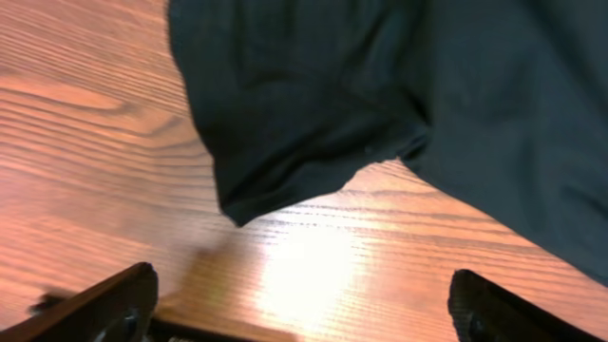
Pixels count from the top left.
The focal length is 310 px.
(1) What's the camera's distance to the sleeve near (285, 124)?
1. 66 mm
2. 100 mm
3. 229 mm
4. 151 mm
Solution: 3
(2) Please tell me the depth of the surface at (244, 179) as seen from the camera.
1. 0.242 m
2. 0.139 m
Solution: 1
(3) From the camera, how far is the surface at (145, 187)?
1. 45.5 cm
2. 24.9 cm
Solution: 2
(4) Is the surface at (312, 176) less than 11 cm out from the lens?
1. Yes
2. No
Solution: 2
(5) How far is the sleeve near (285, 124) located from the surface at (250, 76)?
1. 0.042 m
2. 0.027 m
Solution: 1
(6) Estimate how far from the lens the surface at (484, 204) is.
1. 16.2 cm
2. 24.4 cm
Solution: 2
